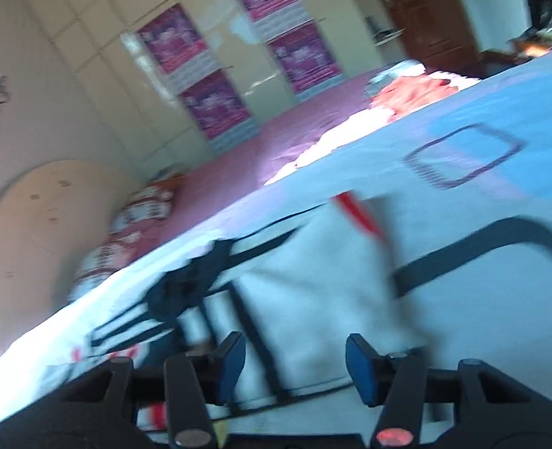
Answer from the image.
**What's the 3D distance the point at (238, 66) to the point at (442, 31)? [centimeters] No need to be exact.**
Approximately 205 centimeters.

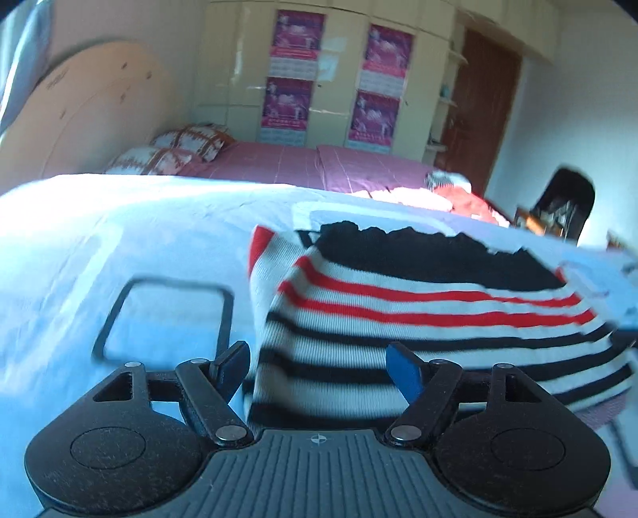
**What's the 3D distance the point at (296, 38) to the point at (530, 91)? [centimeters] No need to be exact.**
Approximately 273 centimeters.

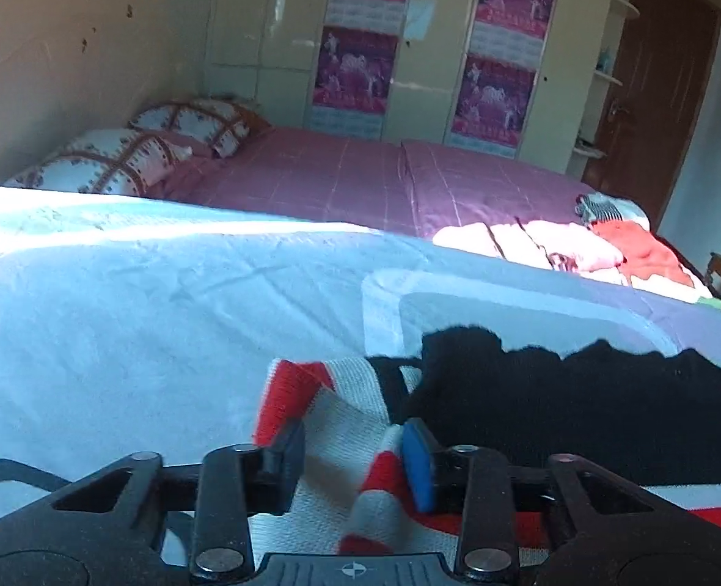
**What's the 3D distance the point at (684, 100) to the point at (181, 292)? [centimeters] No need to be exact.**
Approximately 377 centimeters.

